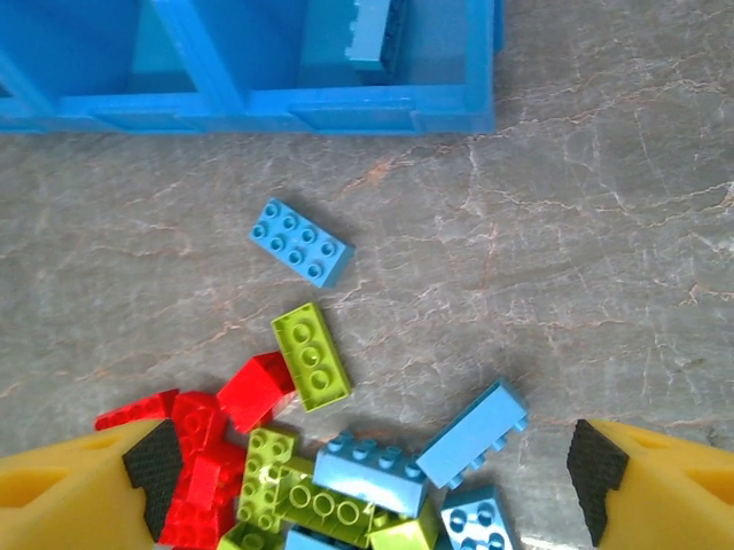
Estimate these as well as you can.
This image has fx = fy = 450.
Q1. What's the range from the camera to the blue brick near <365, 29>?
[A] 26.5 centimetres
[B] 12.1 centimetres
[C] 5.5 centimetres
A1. A

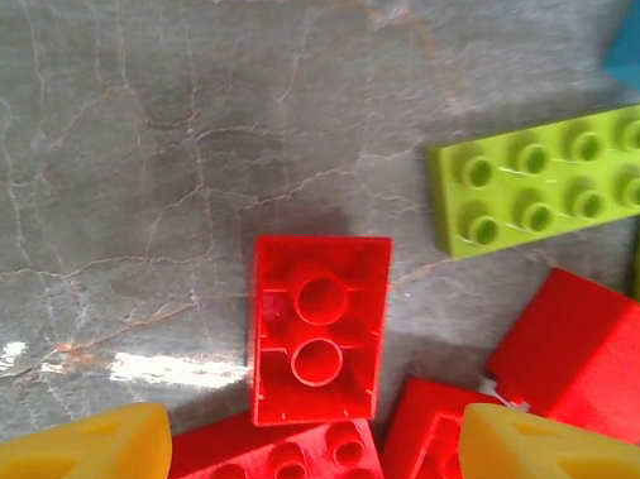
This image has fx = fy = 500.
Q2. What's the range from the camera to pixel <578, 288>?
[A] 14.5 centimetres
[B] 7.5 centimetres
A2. A

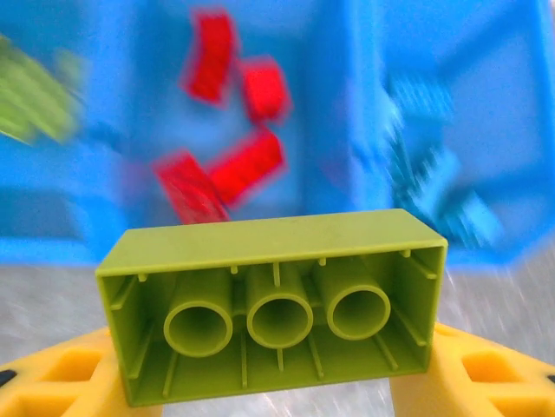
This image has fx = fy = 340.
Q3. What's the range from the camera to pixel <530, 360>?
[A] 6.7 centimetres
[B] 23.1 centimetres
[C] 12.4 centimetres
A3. A

